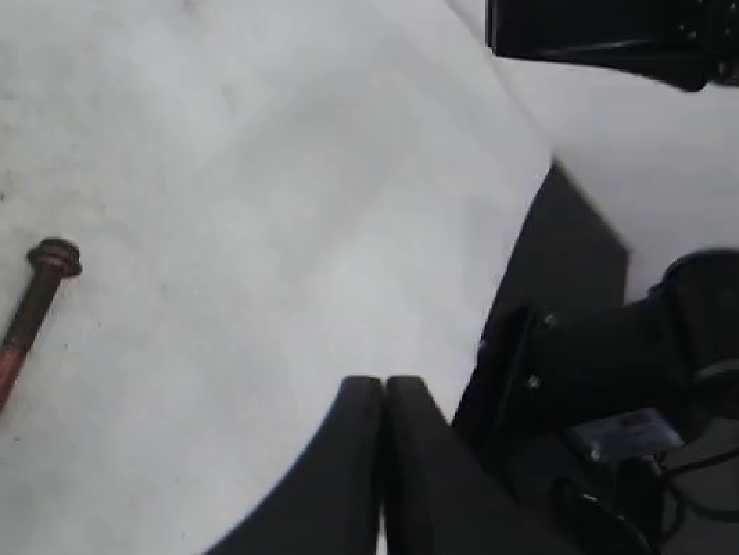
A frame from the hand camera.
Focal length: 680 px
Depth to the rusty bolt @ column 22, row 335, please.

~10 in

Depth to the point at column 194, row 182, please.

~14 in

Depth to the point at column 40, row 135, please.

~12 in

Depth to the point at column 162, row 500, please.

~11 in

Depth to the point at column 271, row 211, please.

~15 in

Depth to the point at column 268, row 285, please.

~14 in

